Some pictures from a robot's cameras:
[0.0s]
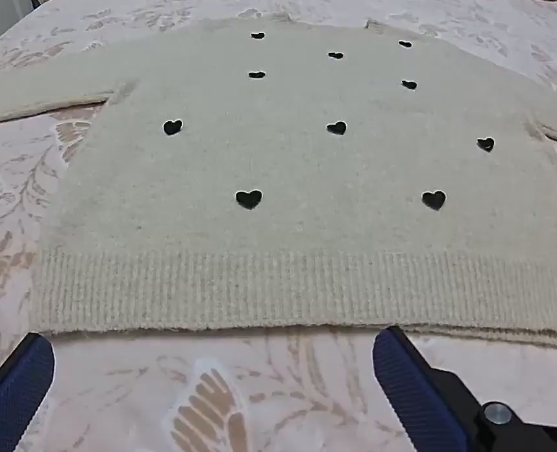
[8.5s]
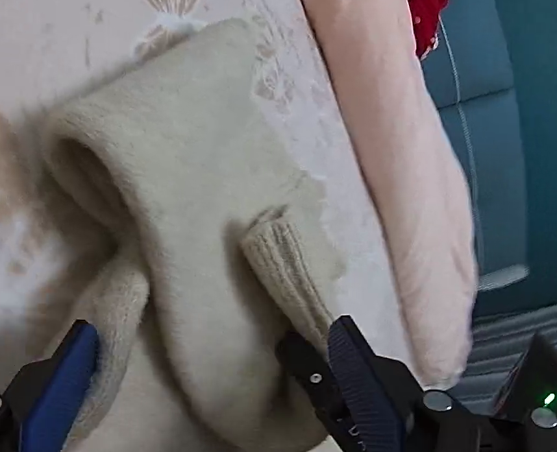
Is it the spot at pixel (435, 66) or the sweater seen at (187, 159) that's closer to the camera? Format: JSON {"value": "sweater seen at (187, 159)"}
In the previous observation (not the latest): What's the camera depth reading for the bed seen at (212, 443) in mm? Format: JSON {"value_mm": 191}
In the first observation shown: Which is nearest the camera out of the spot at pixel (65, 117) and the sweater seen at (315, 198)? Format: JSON {"value": "sweater seen at (315, 198)"}
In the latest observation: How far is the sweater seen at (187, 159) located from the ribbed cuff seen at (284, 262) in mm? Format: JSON {"value_mm": 81}
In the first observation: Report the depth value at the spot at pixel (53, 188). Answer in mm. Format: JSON {"value_mm": 321}
